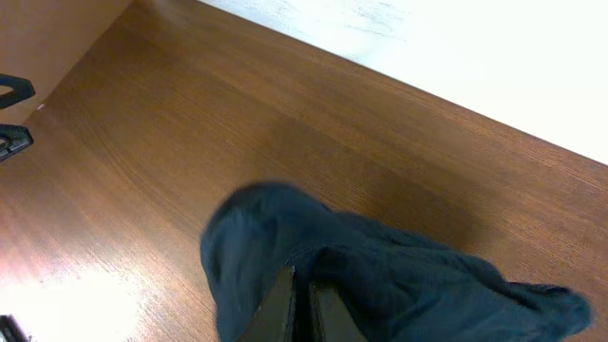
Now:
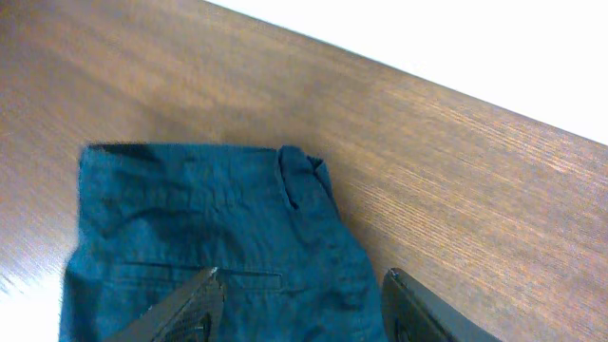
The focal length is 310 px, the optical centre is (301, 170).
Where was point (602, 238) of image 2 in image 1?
[570, 203]
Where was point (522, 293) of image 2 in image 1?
[522, 232]
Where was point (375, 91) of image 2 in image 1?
[435, 114]
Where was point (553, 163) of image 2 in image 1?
[543, 161]
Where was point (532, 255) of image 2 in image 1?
[529, 211]
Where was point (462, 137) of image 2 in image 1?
[489, 143]
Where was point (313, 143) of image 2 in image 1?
[395, 142]
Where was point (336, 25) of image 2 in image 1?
[414, 73]
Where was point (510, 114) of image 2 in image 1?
[519, 132]
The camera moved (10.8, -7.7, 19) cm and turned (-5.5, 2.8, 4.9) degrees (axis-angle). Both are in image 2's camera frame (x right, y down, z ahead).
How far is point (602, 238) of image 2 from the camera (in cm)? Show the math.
Match in image 1: (570, 203)
Lens distortion: small
Corrected for the turn = (570, 203) rotated by (5.5, -2.8, -4.9) degrees = (545, 151)
Parallax in y = 151 − 238 = -87 px
Pixels from centre = 151 − 170 = -19 px
Depth = (focal length × move down − pixels from centre × move ahead) ÷ parallax = (310 × (-7.7) − (-19) × 19) ÷ (-87) = (-2387 − (-361)) ÷ (-87) = -2026 ÷ (-87) = 23.3 cm
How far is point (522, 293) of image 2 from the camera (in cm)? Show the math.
Match in image 1: (522, 232)
Lens distortion: small
Corrected for the turn = (522, 232) rotated by (5.5, -2.8, -4.9) degrees = (501, 183)
Parallax in y = 183 − 293 = -110 px
Pixels from centre = 183 − 170 = 13 px
Depth = (focal length × move down − pixels from centre × move ahead) ÷ parallax = (310 × (-7.7) − 13 × 19) ÷ (-110) = (-2387 − 247) ÷ (-110) = -2634 ÷ (-110) = 23.9 cm
